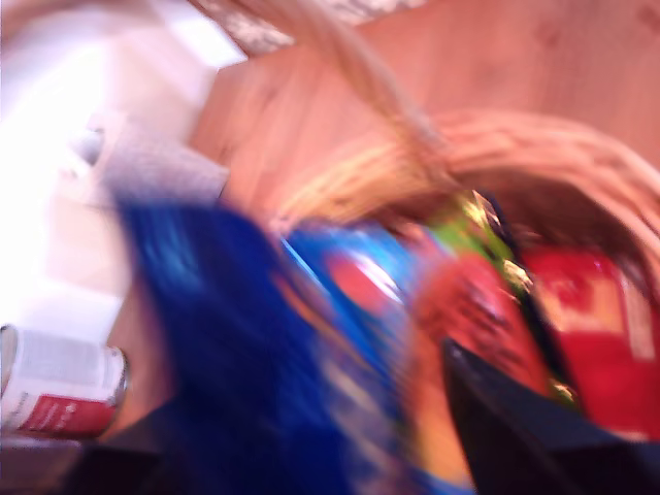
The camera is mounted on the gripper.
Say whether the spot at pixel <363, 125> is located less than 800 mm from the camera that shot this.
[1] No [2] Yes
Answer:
[2] Yes
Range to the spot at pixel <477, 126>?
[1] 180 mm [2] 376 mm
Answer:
[1] 180 mm
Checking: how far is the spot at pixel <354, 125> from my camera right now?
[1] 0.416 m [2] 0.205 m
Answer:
[1] 0.416 m
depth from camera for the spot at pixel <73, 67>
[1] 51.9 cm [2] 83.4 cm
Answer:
[1] 51.9 cm
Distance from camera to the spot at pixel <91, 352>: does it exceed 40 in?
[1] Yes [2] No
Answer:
[2] No
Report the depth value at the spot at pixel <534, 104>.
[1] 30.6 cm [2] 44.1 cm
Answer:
[1] 30.6 cm
